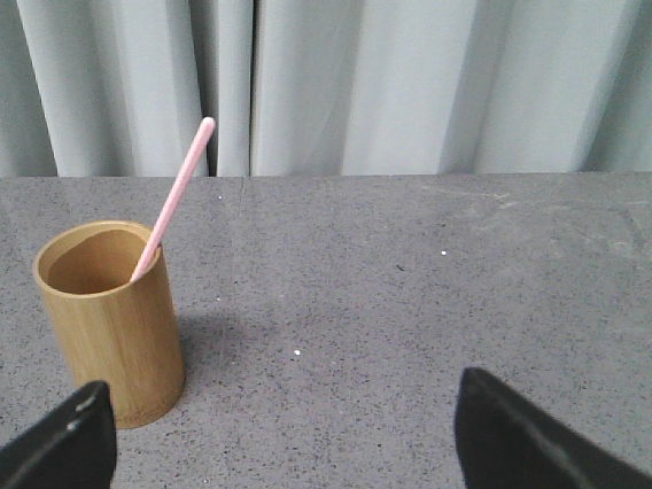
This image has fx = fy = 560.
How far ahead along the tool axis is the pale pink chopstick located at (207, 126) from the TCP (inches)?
9 inches.
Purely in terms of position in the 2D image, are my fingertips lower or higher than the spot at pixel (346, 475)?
In the 2D image, the fingertips appear higher than the spot at pixel (346, 475).
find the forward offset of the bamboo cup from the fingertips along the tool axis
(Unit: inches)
8 inches.
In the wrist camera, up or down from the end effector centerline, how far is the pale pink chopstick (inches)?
Up 1 inch.
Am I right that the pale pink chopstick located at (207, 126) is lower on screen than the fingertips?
No.
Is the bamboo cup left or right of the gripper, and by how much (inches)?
Left 4 inches.
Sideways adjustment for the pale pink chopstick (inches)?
Left 2 inches.
